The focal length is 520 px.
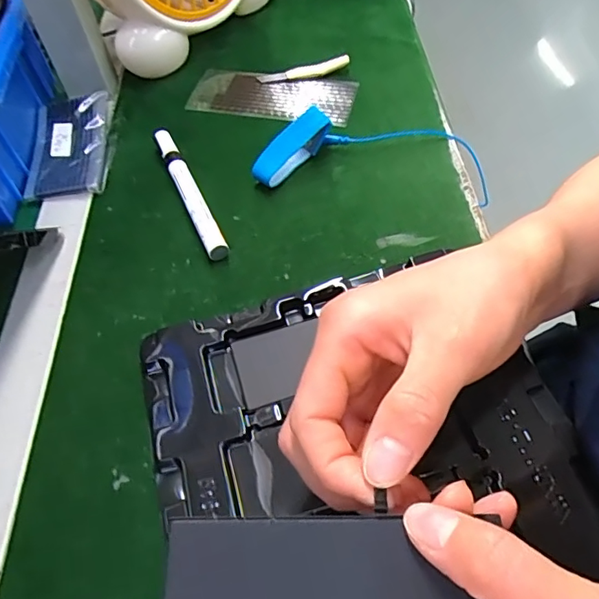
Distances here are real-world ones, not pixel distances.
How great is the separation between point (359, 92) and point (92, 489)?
391 mm

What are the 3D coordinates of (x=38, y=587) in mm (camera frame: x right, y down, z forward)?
(-130, 144, 257)

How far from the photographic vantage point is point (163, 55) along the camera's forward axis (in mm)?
485

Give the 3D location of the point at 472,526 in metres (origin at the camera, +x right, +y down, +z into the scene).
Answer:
(0.053, 0.069, 0.157)

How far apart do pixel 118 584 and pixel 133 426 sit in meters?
0.084

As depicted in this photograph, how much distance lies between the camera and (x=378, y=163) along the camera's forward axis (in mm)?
417

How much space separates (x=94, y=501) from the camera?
0.922ft

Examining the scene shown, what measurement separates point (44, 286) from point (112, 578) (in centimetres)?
20.3

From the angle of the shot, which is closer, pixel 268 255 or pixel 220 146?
pixel 268 255

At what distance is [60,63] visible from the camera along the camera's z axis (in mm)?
454

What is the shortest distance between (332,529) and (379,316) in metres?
0.076

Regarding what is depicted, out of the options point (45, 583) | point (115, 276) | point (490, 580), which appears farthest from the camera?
point (115, 276)

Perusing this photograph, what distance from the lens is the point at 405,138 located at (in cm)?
42.6

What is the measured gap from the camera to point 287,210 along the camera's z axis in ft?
1.289

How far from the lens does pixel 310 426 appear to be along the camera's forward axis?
7.36 inches

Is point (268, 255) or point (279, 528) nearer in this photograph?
point (279, 528)

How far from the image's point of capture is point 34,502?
28.1 centimetres

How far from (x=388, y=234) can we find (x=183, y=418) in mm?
191

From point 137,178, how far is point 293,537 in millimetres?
333

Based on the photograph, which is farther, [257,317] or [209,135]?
[209,135]

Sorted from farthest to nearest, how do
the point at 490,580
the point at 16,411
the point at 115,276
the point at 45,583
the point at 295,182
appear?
the point at 295,182, the point at 115,276, the point at 16,411, the point at 45,583, the point at 490,580

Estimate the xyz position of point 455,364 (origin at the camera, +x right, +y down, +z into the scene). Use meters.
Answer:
(0.056, 0.023, 0.183)

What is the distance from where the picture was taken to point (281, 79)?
48.5 centimetres
